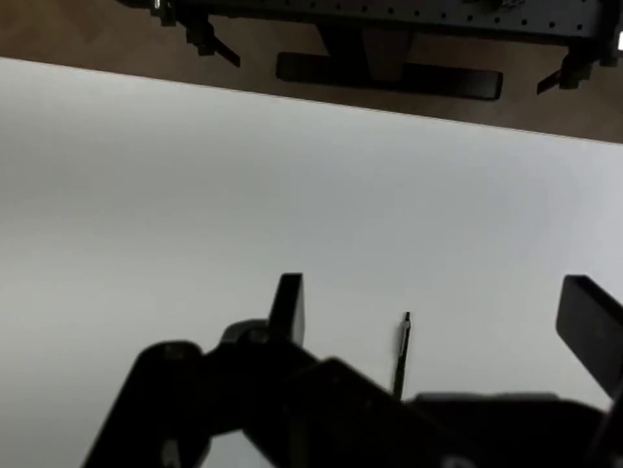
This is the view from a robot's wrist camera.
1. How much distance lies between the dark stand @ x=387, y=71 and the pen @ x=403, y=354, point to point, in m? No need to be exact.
Looks like 0.75 metres.
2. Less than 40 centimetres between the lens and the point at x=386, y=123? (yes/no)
No.
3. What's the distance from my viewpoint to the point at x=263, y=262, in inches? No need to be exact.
25 inches from the camera.
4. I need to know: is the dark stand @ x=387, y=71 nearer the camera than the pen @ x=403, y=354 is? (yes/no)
No.
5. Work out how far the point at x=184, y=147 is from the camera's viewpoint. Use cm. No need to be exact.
Its depth is about 64 centimetres.
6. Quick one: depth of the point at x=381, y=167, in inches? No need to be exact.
I'd estimate 24 inches.
